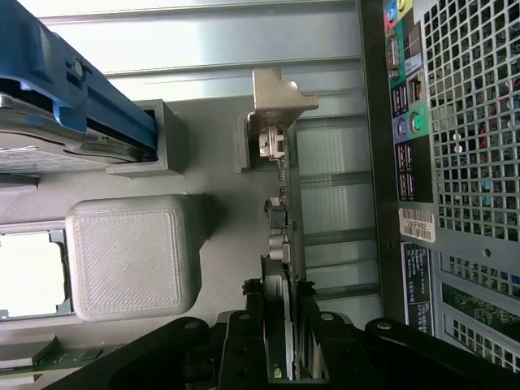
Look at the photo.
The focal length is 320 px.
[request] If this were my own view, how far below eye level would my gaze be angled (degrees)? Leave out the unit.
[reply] 85
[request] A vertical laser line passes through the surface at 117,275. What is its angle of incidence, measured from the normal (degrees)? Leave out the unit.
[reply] 4
